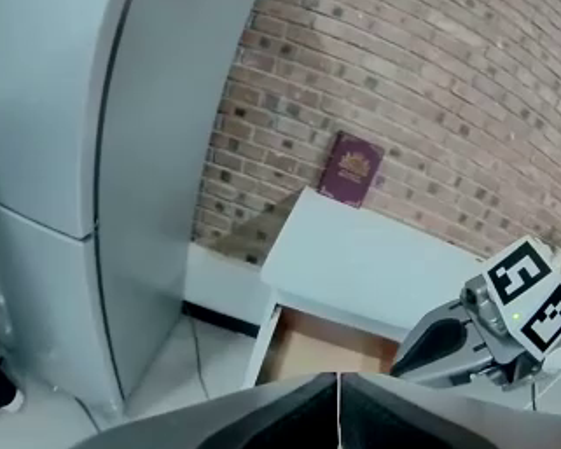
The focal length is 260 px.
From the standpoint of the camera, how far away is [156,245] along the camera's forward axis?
0.750 metres

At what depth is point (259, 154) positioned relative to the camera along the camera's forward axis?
0.932 m

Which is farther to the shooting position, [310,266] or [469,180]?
[469,180]

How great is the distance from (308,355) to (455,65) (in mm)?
995

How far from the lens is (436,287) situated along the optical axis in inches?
21.27

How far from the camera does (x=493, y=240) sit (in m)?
0.870

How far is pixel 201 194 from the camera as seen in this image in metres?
1.021

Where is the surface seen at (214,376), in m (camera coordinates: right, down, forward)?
(-0.276, 0.581, 0.941)

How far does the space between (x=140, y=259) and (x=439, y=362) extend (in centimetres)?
70.2

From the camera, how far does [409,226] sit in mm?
924

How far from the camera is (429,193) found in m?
0.867

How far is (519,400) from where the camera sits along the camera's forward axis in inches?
19.72

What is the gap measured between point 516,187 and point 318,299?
3.196ft

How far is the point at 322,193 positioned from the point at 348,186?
9.2 cm

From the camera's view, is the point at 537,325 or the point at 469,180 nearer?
the point at 537,325

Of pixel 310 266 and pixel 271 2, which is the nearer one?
pixel 310 266

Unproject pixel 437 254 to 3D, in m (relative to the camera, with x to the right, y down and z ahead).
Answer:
(0.506, 0.092, 0.756)
